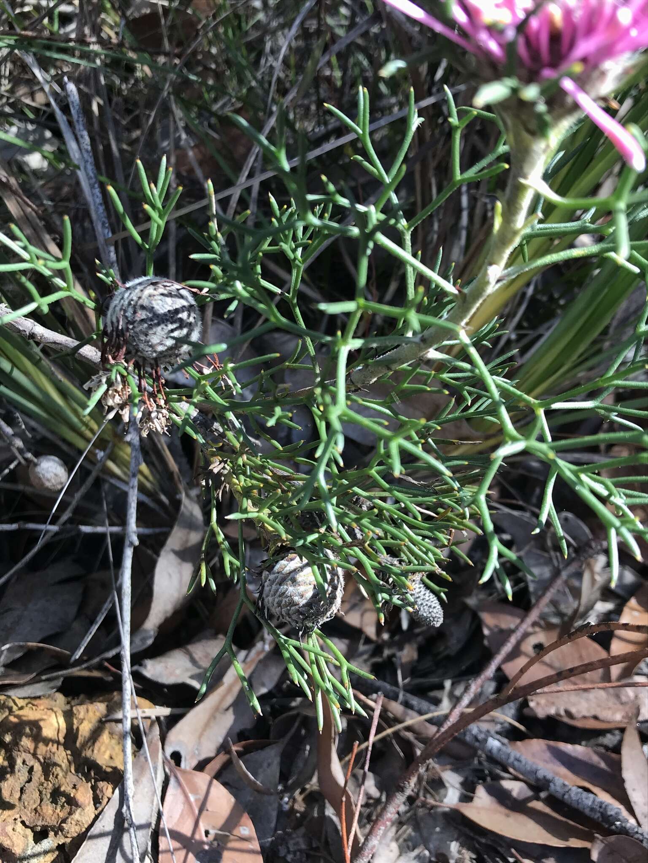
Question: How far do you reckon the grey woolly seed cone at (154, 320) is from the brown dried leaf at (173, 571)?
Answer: 3.7 inches.

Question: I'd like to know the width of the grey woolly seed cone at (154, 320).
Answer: 0.7 inches.

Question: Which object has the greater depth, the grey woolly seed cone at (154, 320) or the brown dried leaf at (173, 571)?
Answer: The brown dried leaf.

